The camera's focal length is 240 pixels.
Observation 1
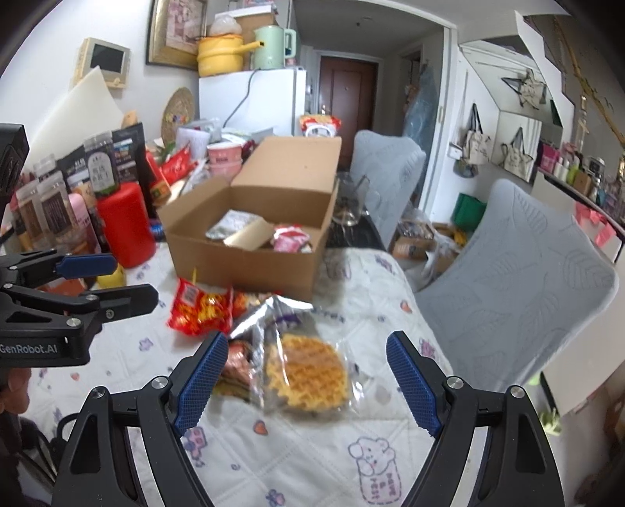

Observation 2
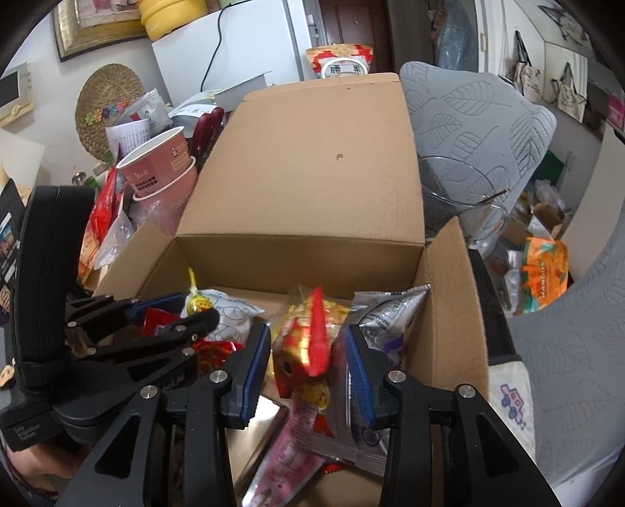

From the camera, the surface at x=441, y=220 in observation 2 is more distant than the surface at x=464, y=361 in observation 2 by 3 in.
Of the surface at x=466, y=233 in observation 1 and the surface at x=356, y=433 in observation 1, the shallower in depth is the surface at x=356, y=433 in observation 1.
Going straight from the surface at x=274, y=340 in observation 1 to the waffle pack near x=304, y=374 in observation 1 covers 2 in.
